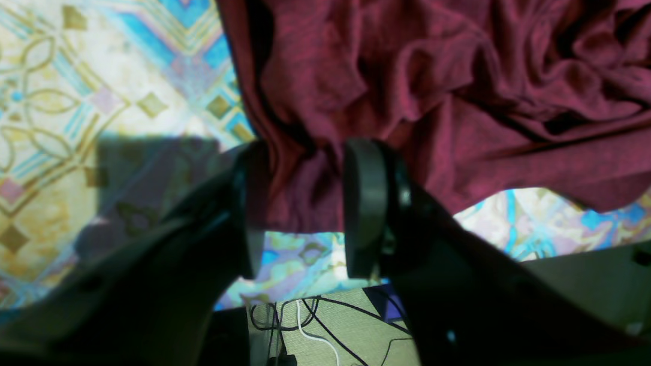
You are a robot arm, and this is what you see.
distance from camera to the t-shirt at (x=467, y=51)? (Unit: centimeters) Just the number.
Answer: 13.1
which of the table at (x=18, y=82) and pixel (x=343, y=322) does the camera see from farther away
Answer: pixel (x=343, y=322)
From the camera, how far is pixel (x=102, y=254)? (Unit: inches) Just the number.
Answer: 4.7
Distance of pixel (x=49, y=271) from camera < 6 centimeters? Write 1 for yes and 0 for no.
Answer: 0
